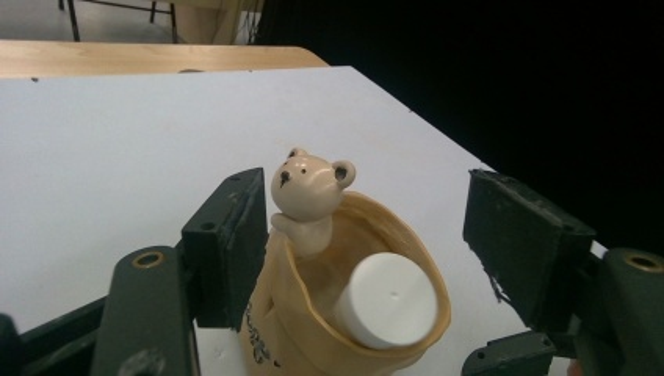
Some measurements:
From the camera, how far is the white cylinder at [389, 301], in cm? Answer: 9.8 centimetres
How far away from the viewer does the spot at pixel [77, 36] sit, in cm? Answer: 149.5 centimetres
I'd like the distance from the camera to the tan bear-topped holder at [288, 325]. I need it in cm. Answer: 11.7 centimetres
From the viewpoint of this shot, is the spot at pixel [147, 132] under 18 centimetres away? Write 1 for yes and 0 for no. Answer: 0
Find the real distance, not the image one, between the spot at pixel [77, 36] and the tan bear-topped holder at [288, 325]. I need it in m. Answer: 1.912 metres
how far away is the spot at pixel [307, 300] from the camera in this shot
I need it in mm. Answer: 111 millimetres
